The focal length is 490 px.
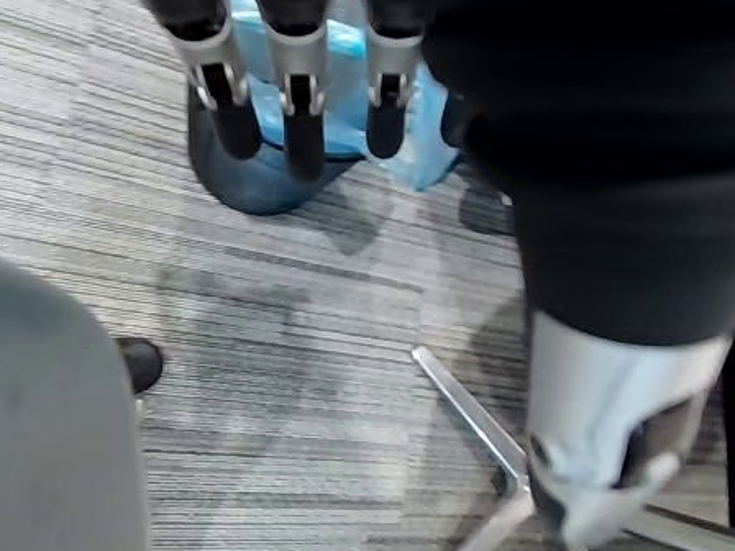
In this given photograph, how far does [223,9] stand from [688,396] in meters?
0.113

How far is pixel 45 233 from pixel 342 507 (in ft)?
1.466

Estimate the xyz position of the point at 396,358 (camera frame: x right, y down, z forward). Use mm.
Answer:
(38, 108, 651)

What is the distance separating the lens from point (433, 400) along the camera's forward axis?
665mm

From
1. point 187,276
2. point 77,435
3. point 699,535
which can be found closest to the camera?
point 77,435

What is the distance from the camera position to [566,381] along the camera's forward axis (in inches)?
2.61

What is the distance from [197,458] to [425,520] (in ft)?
0.969

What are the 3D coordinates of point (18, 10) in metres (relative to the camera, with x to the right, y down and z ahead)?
(-0.377, -0.286, 0.521)

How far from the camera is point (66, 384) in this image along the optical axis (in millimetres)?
153

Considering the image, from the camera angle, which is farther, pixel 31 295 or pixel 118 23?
pixel 118 23

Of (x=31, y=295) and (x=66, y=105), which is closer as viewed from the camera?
(x=31, y=295)

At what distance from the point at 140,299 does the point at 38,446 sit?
1.393 feet

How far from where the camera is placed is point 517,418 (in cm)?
71.1

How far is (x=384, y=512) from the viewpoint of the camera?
61.5 cm

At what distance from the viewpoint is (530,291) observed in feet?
0.218

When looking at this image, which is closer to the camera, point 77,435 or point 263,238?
point 77,435

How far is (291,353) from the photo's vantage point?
596 millimetres

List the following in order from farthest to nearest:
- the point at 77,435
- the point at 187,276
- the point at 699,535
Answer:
the point at 187,276 > the point at 699,535 > the point at 77,435

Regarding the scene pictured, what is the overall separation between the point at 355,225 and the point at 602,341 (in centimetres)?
59.9

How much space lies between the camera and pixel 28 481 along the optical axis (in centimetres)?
13.4

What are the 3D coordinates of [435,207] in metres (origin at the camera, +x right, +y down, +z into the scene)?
(0.098, -0.098, 0.710)

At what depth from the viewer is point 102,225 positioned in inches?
20.78

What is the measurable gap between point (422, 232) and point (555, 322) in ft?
2.090
